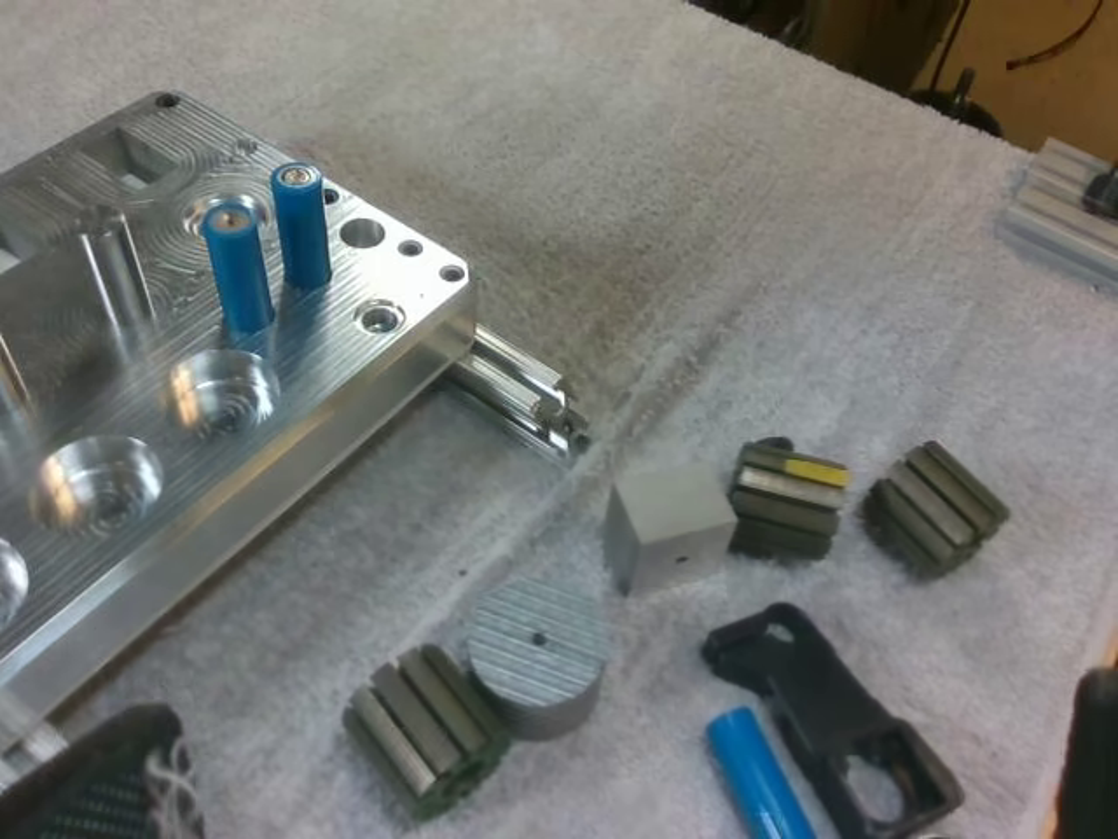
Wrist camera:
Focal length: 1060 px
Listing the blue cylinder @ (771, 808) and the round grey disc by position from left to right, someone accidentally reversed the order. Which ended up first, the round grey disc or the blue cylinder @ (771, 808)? The blue cylinder.
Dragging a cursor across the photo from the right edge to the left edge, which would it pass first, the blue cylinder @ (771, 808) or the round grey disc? The blue cylinder.
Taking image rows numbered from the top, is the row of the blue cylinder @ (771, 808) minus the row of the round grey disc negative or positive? Positive.
